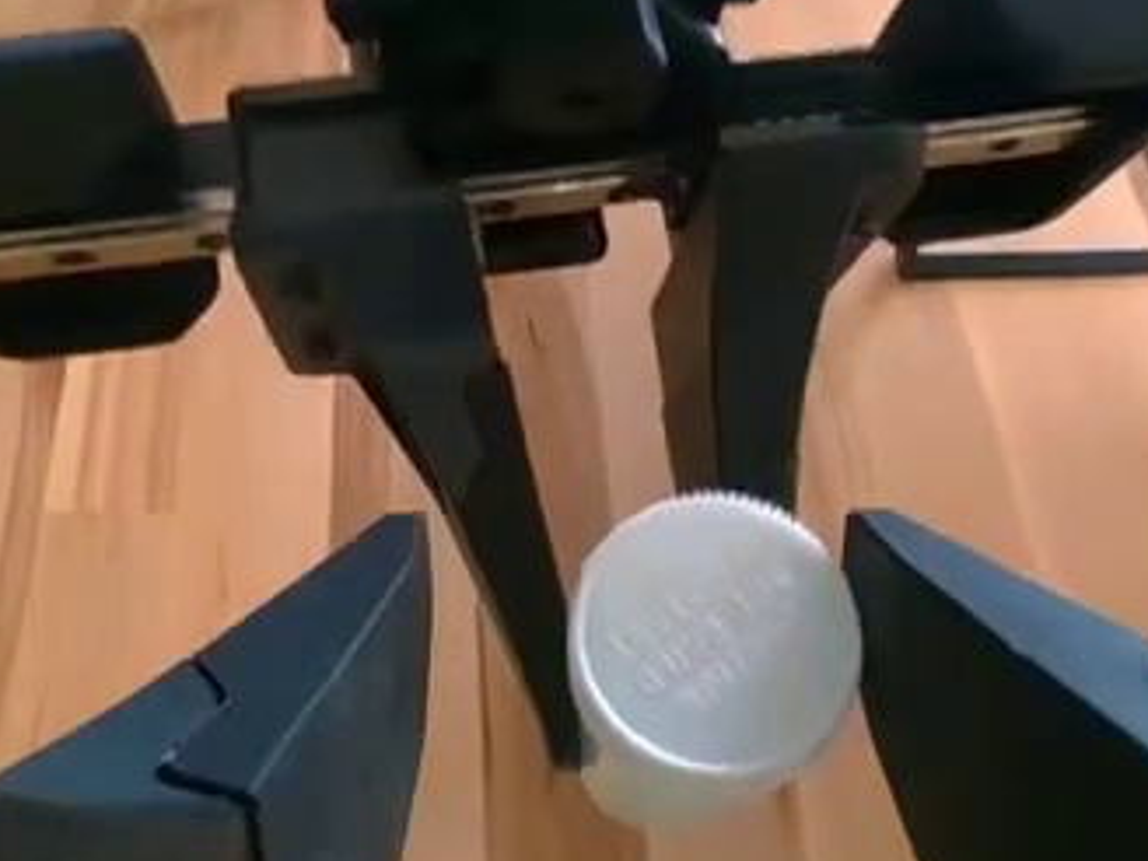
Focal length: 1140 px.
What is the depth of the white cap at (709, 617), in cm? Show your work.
Actual size ≈ 2.8 cm
Edges: (693, 496), (735, 805)
Apparent size = √((735 − 693)² + (805 − 496)²) = 312 px
Distance from the camera = focal length × actual size ÷ apparent size = 1140 × 2.8 ÷ 312 = 10.2 cm
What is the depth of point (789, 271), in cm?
16.0
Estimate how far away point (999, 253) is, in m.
0.432
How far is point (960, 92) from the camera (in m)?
0.166
